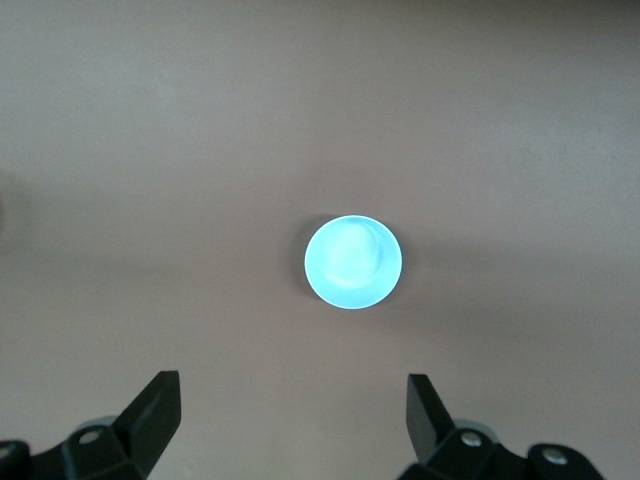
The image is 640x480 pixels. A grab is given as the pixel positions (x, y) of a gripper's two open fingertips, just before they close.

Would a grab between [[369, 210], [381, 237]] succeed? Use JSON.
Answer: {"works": false, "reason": "finger_hits_object"}

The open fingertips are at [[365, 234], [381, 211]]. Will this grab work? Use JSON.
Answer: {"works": true}

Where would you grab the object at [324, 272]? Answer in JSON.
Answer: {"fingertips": [[349, 273], [360, 312]]}

